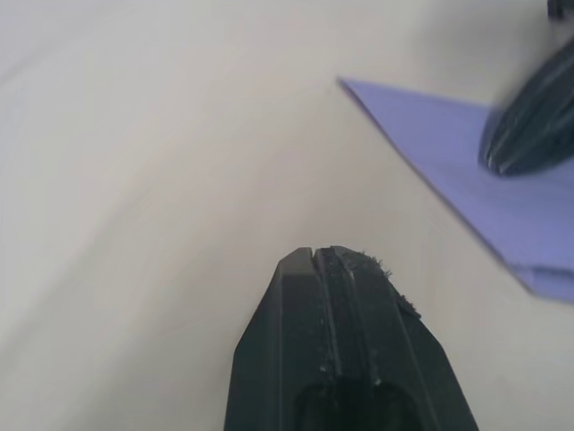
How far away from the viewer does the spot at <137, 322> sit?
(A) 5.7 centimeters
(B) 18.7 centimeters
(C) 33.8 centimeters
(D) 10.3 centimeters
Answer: D
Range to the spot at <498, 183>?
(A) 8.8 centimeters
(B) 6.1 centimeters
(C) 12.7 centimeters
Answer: C
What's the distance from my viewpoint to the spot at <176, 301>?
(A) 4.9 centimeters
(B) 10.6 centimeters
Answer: B
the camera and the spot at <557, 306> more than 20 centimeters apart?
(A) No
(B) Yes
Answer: A
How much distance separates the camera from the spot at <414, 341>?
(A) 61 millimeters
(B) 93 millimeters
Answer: A
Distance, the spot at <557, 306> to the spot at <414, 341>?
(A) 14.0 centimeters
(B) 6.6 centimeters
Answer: B
